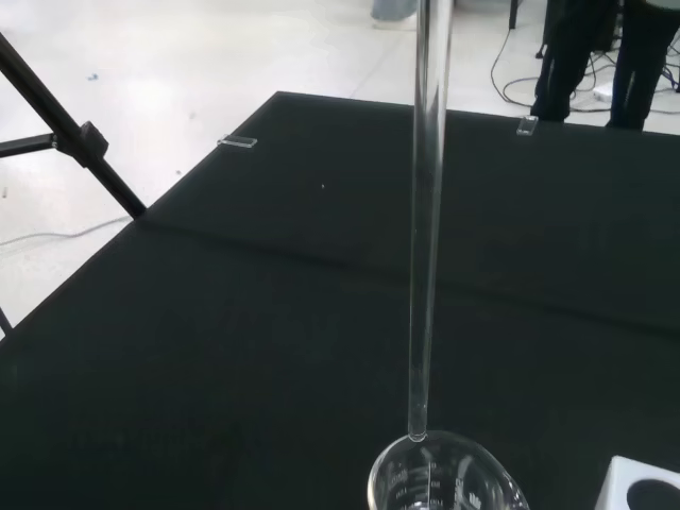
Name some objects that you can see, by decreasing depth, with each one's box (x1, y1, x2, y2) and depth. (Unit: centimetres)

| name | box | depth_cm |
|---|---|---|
| black tripod | [0, 34, 146, 335] | 65.8 |
| clear glass beaker | [368, 431, 529, 510] | 35.1 |

